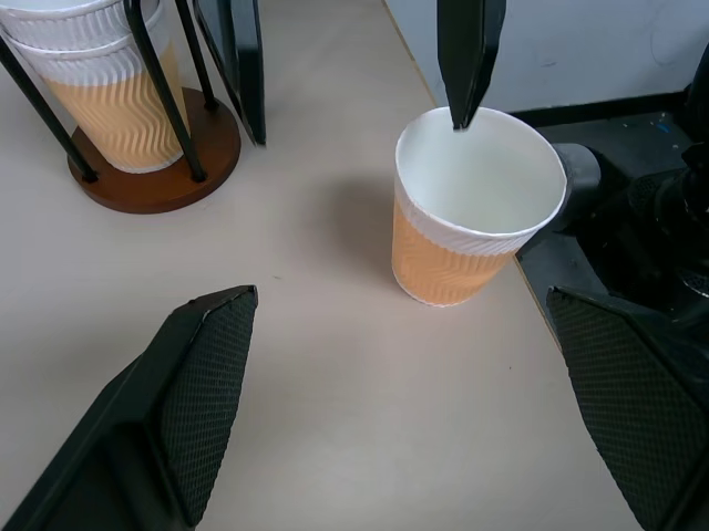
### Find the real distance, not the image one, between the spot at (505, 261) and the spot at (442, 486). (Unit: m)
My estimate is 0.108 metres.

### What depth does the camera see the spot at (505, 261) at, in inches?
7.8 inches or so.

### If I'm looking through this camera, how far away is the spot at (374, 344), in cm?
22.8 centimetres or so.

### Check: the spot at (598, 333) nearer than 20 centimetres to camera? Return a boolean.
true

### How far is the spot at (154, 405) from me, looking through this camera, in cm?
Depth: 6.0 centimetres.

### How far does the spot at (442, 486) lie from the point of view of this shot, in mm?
About 200 millimetres from the camera.

